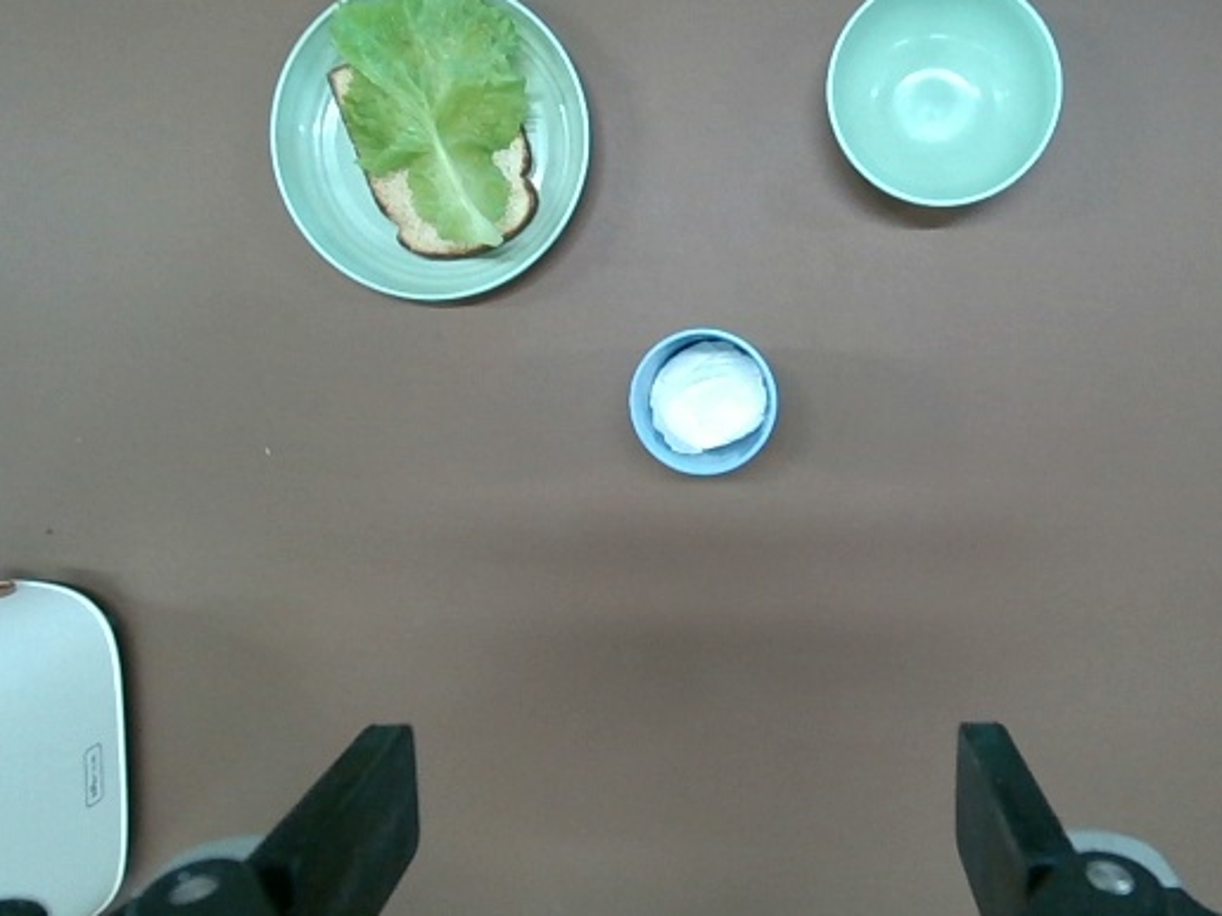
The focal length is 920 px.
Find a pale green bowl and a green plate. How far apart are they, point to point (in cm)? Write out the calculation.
Pale green bowl: pixel (943, 84), depth ≈ 56.7 cm
Green plate: pixel (321, 183), depth ≈ 57.8 cm
Offset in the image plane ≈ 39.4 cm
Depth offset = 57.8 − 56.7 = 1.1 cm
Straight-line distance = √(offset in the image plane² + depth offset²) = √(39.4² + 1.1²) = 39.4 cm
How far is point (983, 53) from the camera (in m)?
0.55
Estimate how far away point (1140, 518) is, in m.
0.59
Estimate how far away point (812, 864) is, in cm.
61.4
